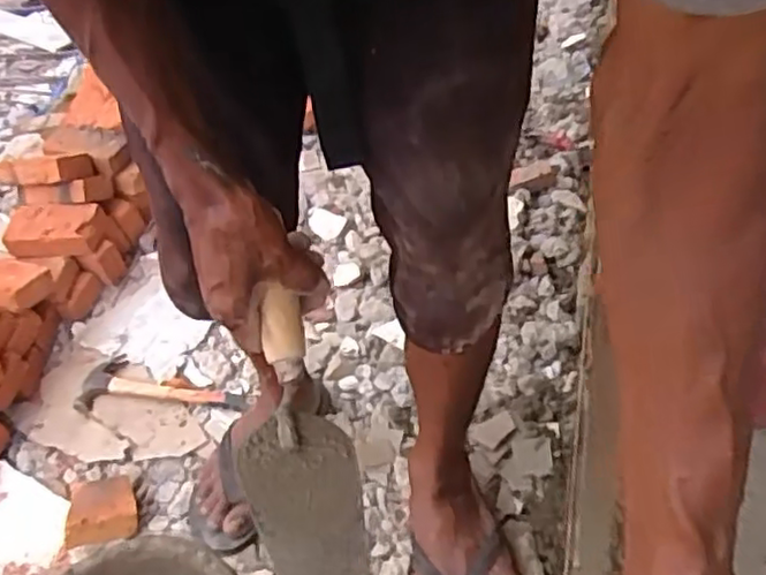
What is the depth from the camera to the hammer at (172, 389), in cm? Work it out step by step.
Opposite edges: (75, 401), (246, 399)
Real size across the line of sight ≈ 25.4 cm
Apparent size = √((246 - 75)² + (401 - 399)²) = 171 px
Focal length ≈ 740 px
Depth = focal length × real size / apparent size = 740 × 25.4 / 171 = 109.9 cm
